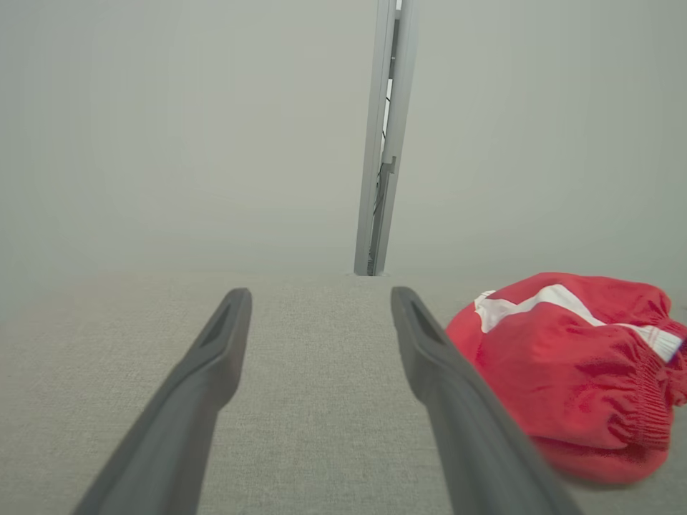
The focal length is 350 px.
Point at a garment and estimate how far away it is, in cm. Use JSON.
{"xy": [580, 351], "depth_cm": 21.9}
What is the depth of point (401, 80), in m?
0.66
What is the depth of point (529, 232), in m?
0.78
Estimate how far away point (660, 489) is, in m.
0.22
